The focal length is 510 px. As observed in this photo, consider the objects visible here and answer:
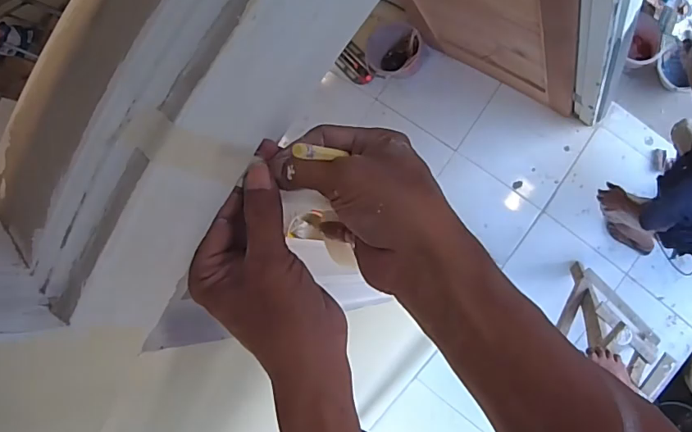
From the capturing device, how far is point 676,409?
2131mm

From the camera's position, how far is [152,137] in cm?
23.7

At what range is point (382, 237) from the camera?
0.278m

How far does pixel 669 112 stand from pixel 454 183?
1205mm

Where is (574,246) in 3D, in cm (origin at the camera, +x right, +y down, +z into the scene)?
(105.9, 14.0, 217.8)

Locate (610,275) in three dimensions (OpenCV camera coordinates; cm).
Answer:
(117.7, 26.7, 202.2)

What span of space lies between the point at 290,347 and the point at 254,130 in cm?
12.7

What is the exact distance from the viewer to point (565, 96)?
6.416 feet

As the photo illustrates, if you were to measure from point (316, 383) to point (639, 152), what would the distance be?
2270 mm

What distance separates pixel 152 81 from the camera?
0.225 meters

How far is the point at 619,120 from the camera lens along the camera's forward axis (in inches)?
84.33

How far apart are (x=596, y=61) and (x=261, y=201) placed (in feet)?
4.977

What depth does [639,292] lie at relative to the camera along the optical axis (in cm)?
200.3

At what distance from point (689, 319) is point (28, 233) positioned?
2.538 meters

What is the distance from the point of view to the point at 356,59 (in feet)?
8.560

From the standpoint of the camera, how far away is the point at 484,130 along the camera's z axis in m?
2.377

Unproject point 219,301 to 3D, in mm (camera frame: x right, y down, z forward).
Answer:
(-76, 51, 294)
